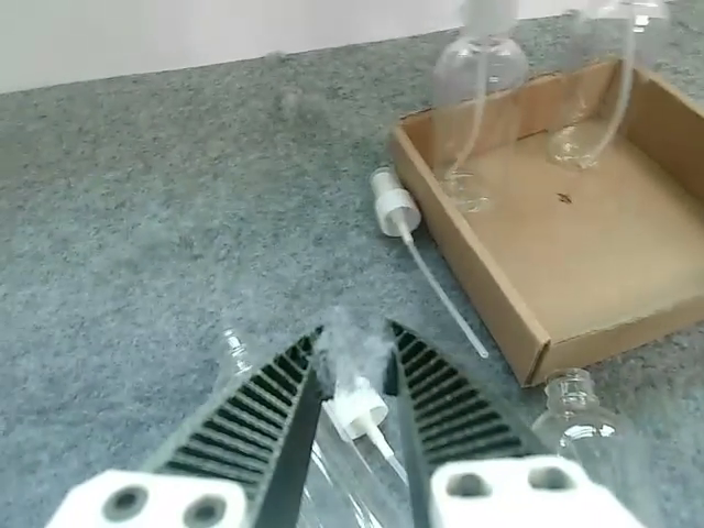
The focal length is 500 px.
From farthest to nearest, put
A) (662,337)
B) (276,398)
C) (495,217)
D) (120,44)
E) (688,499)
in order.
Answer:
(120,44) > (495,217) > (662,337) > (688,499) > (276,398)

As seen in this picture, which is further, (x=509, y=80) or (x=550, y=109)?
(x=550, y=109)

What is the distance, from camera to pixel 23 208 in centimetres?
33.0

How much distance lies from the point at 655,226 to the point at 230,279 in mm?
234

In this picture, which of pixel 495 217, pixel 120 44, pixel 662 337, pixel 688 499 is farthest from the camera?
pixel 120 44

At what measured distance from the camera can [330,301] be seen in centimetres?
26.4

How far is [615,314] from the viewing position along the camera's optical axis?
0.791 ft

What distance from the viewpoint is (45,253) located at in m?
0.30

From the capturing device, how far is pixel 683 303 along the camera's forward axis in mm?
203

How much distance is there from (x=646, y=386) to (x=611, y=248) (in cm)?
7.6

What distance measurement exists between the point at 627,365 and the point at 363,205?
0.16 meters

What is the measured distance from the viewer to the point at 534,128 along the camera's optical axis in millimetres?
316

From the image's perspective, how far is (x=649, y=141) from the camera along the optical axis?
296 mm

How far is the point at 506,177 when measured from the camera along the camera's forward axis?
0.990 ft

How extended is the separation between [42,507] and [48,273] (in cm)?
13.5

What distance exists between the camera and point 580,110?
30.8 centimetres

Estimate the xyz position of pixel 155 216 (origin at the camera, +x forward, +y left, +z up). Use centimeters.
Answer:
(31.3, 12.3, 3.0)

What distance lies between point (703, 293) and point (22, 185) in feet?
1.32

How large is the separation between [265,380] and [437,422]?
3.7 centimetres

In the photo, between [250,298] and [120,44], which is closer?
[250,298]

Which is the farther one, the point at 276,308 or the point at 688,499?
the point at 276,308

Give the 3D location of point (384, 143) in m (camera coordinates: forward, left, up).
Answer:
(0.334, -0.022, 0.081)

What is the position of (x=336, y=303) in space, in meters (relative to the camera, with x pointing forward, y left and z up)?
(0.263, 0.008, -0.021)
